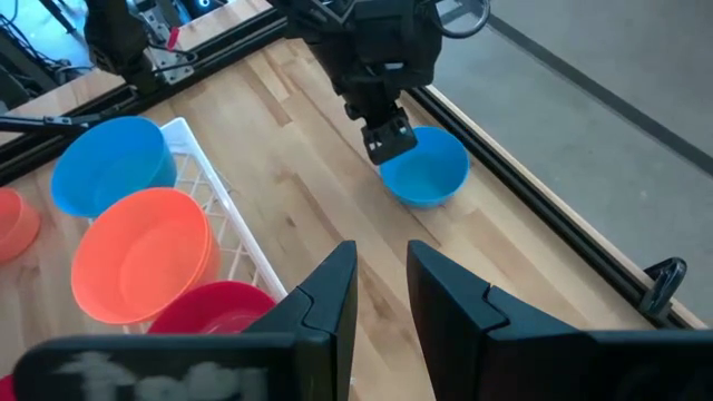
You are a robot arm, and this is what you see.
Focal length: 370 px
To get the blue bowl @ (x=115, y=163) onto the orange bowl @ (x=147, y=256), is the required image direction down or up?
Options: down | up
down
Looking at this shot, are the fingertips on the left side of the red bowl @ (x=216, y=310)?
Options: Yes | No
No
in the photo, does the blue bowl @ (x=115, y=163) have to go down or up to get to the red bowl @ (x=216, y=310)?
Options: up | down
down
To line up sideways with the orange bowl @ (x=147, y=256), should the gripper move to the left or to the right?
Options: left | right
left
